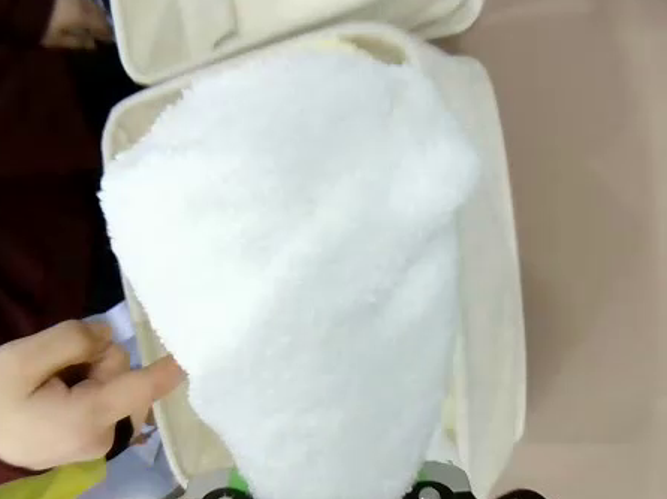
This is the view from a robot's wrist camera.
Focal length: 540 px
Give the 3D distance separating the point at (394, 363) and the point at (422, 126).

1.7 inches

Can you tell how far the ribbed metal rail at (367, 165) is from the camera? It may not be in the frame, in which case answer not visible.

not visible

